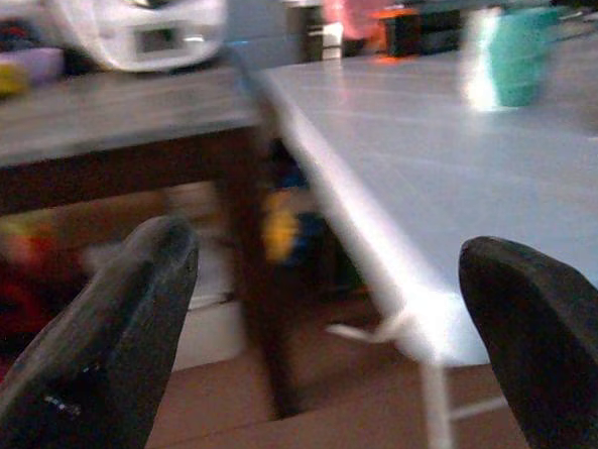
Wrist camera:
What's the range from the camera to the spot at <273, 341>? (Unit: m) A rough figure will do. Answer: 0.81 m
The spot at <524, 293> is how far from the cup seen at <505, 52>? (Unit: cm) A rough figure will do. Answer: 42 cm
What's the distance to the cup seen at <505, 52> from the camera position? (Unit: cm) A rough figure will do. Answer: 41 cm
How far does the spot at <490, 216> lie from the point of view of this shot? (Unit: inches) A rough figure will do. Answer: 10 in
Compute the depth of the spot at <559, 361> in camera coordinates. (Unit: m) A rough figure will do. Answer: 0.07 m
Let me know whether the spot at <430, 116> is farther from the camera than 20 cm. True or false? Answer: true
